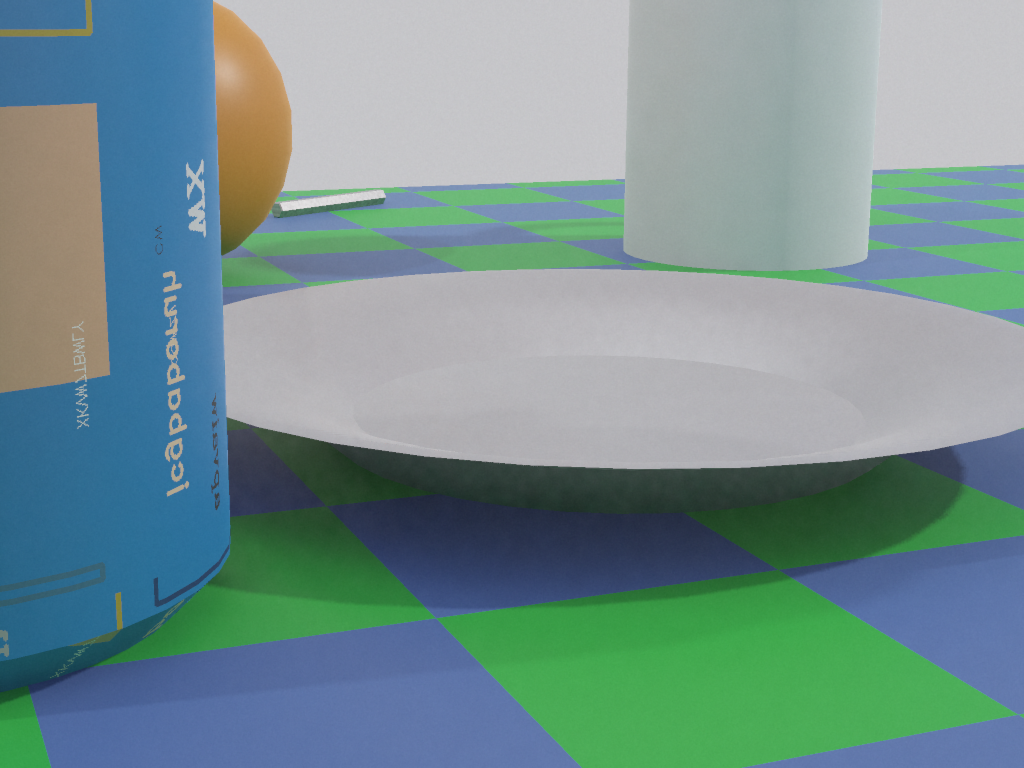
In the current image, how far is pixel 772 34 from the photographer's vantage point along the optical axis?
0.440m

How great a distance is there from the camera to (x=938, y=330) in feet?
0.993

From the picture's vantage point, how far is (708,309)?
334 millimetres

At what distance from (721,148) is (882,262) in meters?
0.062

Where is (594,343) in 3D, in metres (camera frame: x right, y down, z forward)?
(0.017, -0.008, 0.327)

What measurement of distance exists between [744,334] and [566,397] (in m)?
0.051

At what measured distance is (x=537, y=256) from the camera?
1.566 ft

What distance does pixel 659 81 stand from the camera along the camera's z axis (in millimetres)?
457

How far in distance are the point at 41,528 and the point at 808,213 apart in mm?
321

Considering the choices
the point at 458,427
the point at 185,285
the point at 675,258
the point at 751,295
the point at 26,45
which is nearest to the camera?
the point at 26,45

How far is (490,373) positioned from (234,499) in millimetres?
78

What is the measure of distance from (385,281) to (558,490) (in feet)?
0.388

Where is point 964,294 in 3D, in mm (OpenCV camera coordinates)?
(118, -23, 420)

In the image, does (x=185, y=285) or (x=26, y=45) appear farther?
(x=185, y=285)

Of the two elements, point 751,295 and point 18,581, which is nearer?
point 18,581

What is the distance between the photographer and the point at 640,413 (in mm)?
278

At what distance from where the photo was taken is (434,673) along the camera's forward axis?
180 mm

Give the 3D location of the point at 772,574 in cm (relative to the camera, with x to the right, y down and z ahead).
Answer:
(3.4, 2.5, 21.2)

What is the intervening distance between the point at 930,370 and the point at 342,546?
118mm

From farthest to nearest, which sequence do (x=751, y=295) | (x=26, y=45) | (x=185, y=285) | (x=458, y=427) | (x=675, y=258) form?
(x=675, y=258), (x=751, y=295), (x=458, y=427), (x=185, y=285), (x=26, y=45)

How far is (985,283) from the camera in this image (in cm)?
43.7

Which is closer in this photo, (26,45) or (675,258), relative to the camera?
(26,45)

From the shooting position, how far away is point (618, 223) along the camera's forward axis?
0.551 meters
